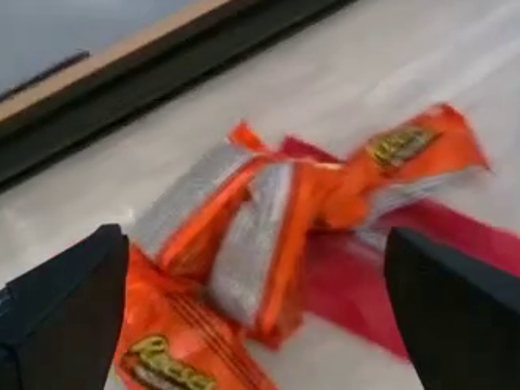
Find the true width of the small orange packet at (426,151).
27 mm
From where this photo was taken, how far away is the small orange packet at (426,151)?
181 mm
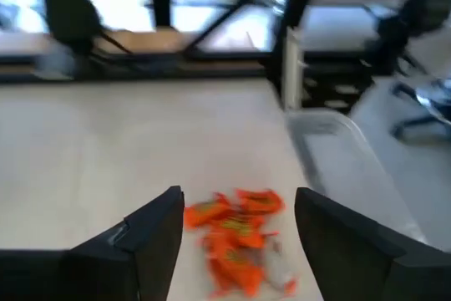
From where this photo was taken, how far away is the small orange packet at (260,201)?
387 mm
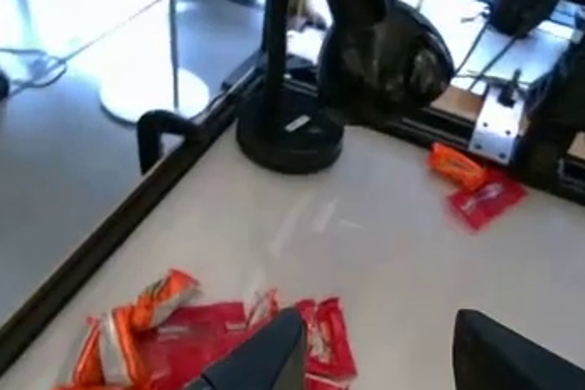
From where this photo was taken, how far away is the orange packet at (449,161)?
652 mm
